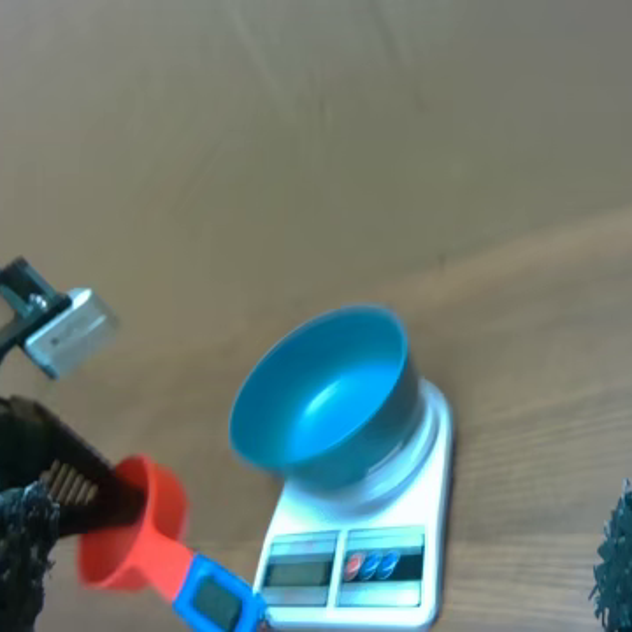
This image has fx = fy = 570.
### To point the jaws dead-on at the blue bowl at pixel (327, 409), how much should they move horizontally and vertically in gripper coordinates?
Left by 1.0 centimetres and down by 22.7 centimetres

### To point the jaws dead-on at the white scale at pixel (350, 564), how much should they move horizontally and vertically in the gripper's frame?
Right by 0.9 centimetres and down by 26.9 centimetres

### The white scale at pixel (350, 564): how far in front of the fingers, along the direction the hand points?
Roughly 23.1 centimetres

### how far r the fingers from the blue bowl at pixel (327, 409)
Roughly 43.2 centimetres

